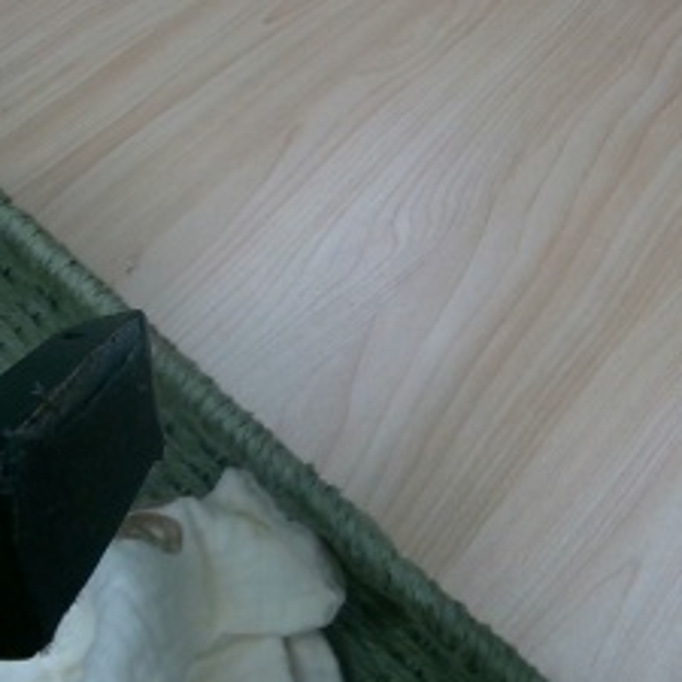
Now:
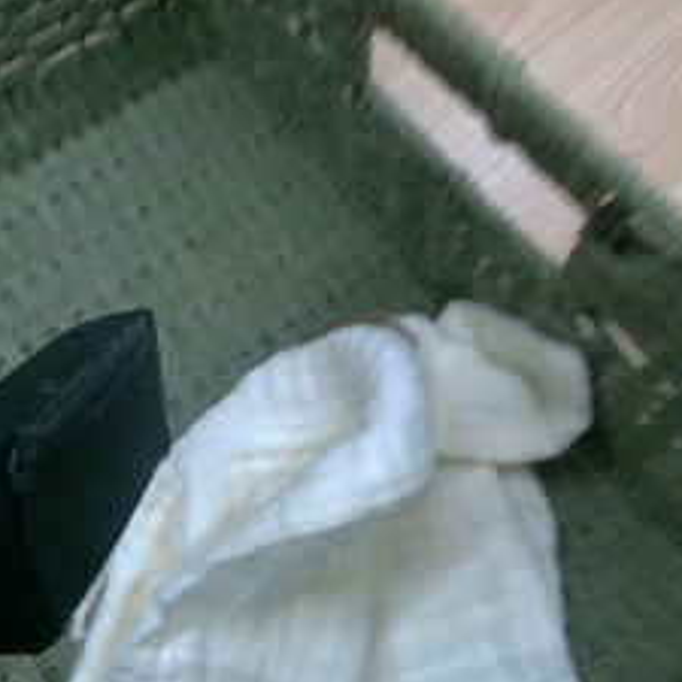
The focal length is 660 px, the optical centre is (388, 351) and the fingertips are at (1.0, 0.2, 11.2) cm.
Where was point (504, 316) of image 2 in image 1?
[261, 488]
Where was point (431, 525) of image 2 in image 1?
out of view
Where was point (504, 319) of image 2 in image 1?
[262, 490]
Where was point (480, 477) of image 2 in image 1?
[267, 650]
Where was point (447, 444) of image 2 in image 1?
[230, 622]
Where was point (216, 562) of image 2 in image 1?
out of view
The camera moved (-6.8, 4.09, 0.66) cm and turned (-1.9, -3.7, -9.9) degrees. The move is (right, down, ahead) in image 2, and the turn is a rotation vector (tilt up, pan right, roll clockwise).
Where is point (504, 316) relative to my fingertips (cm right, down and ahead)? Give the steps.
Same point in image 1: (261, 488)
Lens distortion: small
Without the rotation = (261, 488) rotated by (1.9, 3.7, 9.9) degrees = (286, 444)
Shift in x = 286 - 504 = -218 px
Pixels from centre = 286 - 388 = -102 px
Depth = (focal length * move right - pixels from centre * move ahead) / shift = (660 * (-6.8) - (-102) * 0.66) / (-218) = (-4488 - (-67.32)) / (-218) = -4420.68 / (-218) = 20.3 cm
Right of the camera = (x - centre x) * depth / focal length = (504 - 388) * 20.3 / 660 = 3.6 cm
Down from the camera = (y - centre y) * depth / focal length = (316 - 351) * 20.3 / 660 = -1.1 cm
From the fingertips = (right, down, depth) - fingertips = (3.6, -1.1, 20.3) - (1.0, 0.2, 11.2) = (2.6, -1.3, 9.1) cm
Would closing now pinch that exact spot? no
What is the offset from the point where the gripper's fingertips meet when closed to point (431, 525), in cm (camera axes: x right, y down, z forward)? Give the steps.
Same point in image 1: out of view, so can't triangulate
Depth ≈ 19.2 cm
Right of the camera = (x - centre x) * depth / focal length = (431 - 388) * 19.2 / 660 = 1.3 cm
Down from the camera = (y - centre y) * depth / focal length = (525 - 351) * 19.2 / 660 = 5.1 cm
From the fingertips = (right, down, depth) - fingertips = (1.3, 5.1, 19.2) - (1.0, 0.2, 11.2) = (0.3, 4.9, 8.0) cm
Would closing now pinch that exact spot? no
